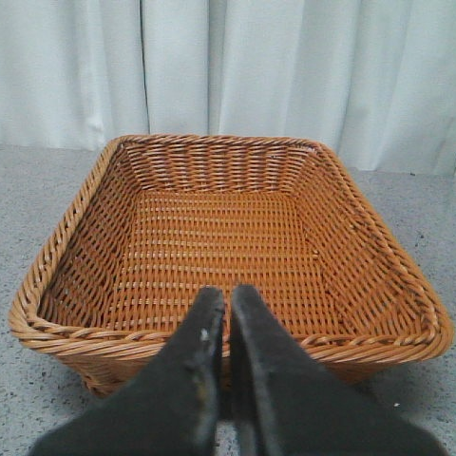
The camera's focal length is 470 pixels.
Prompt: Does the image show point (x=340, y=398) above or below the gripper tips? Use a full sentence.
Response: In the image, point (x=340, y=398) is below the gripper tips.

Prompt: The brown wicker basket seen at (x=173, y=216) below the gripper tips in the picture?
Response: No.

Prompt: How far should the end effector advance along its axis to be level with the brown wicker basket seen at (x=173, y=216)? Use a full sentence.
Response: Looking down the gripper's axis, the fingertips are behind the brown wicker basket seen at (x=173, y=216) by 341 millimetres.

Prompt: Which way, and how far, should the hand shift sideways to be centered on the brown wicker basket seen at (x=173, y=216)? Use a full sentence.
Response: Compared with the fingertips, the brown wicker basket seen at (x=173, y=216) sits off to the side by 48 millimetres left.

